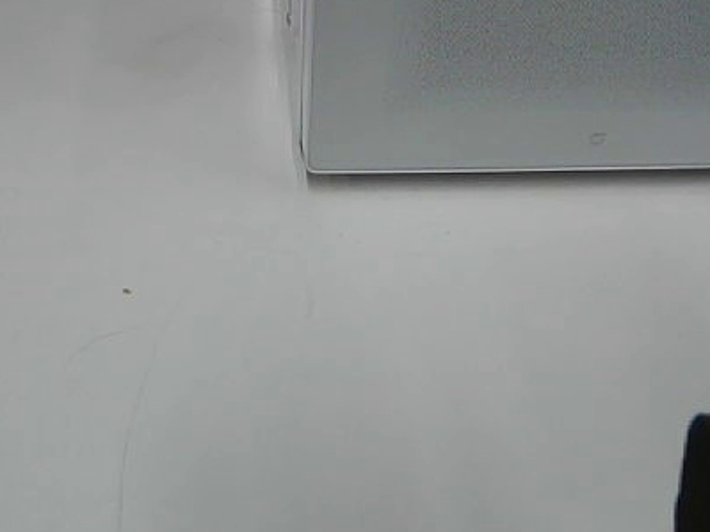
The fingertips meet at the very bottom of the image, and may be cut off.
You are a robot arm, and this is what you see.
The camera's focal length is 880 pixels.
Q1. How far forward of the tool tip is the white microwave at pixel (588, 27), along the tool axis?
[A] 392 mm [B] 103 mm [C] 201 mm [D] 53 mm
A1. A

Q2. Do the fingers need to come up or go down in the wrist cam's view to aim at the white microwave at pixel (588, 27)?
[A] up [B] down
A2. A

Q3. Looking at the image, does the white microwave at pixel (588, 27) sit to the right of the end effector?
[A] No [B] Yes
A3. B

